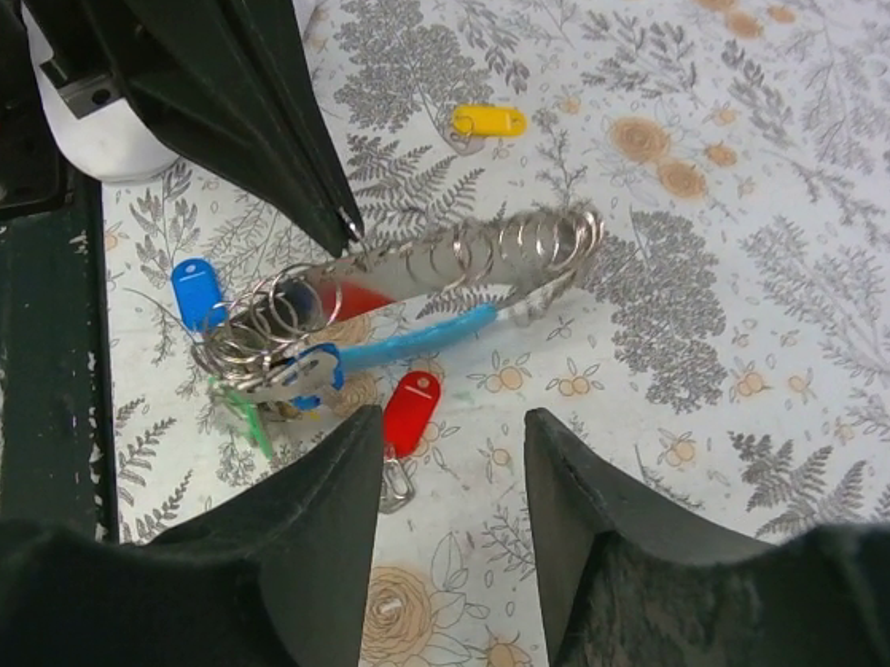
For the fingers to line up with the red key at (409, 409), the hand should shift 0.02 metres left.
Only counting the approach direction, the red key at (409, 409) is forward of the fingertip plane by 0.09 metres.
